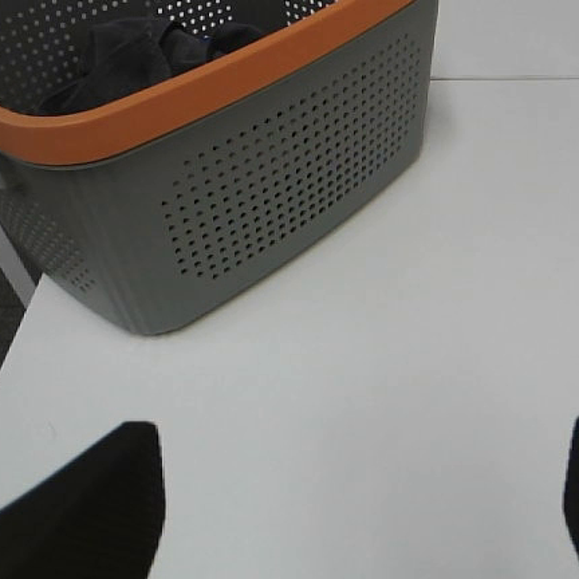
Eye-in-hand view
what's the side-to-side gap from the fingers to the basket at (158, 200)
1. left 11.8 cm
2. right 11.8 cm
1
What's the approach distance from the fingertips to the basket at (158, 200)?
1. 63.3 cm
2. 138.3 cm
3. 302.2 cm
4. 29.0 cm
4
